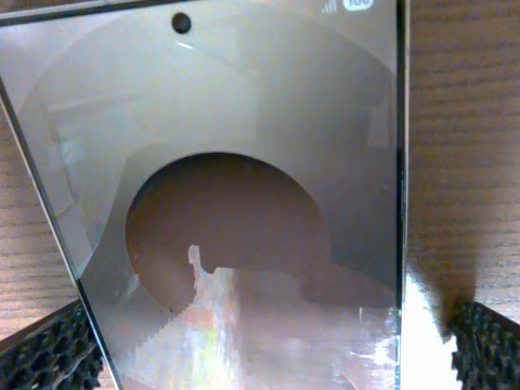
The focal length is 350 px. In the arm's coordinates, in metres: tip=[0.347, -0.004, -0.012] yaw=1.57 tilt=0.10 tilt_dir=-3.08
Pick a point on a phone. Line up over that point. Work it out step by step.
Phone: pixel (206, 113)
Where the gripper would land: (286, 320)
Gap right in the picture ≈ -0.017 m
Gap up in the picture ≈ 0.055 m
Picture right, in the arm's axes = (cos(yaw), sin(yaw)) = (cos(1.57), sin(1.57)) = (0.001, 1.000)
Picture up, in the arm's axes = (-sin(yaw), cos(yaw)) = (-1.000, 0.001)
Move = gap right * picture right + gap up * picture up = -0.017 * (0.001, 1.000) + 0.055 * (-1.000, 0.001) = (-0.055, -0.017) m
Goal = tip + move = (0.347, -0.004) + (-0.055, -0.017) = (0.292, -0.021) m
Length of the move = sqrt((-0.055)^2 + (-0.017)^2) = 0.058 m
Lined up before moving (within 0.02 m)? 0.058 >= 0.02, so no
